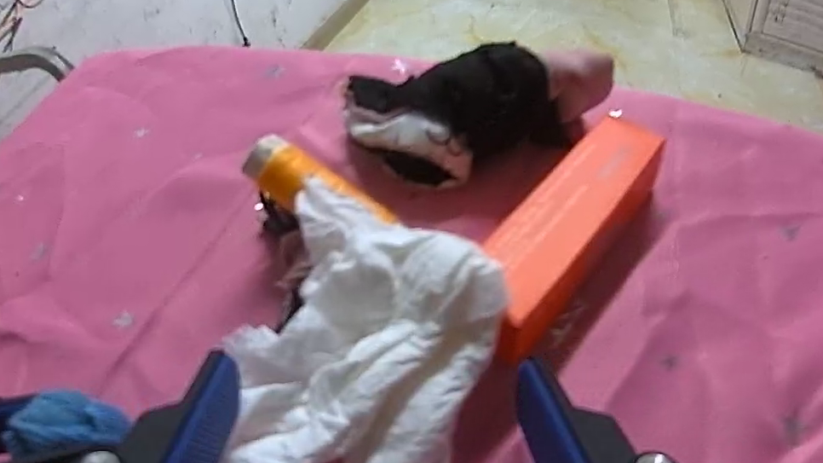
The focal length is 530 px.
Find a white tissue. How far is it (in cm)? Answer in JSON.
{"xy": [369, 376], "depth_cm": 11.2}
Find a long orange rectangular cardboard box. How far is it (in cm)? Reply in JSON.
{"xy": [582, 206], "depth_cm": 14.2}
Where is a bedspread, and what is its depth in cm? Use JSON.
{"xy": [809, 306], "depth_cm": 13.0}
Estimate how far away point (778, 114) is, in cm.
124.2
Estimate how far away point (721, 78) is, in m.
1.381
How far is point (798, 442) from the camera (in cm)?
10.5
